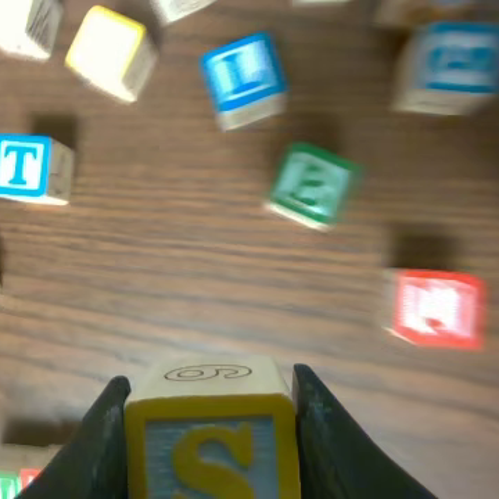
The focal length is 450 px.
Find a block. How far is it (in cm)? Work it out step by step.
Pixel: (208, 408)
Edges: (125, 427), (294, 427)
Apparent size = 294 − 125 = 169 px
Real size ≈ 2.9 cm
Distance from the camera = focal length × real size ÷ apparent size = 450 × 2.9 ÷ 169 = 7.7 cm
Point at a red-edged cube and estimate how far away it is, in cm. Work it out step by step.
Pixel: (435, 311)
Edges: (432, 345), (437, 271)
Apparent size = √((437 − 432)² + (345 − 271)²) = 74 px
Real size ≈ 3.2 cm
Distance from the camera = focal length × real size ÷ apparent size = 450 × 3.2 ÷ 74 = 19.5 cm
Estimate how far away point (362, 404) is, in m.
0.224
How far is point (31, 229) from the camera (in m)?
0.251
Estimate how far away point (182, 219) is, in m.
0.239
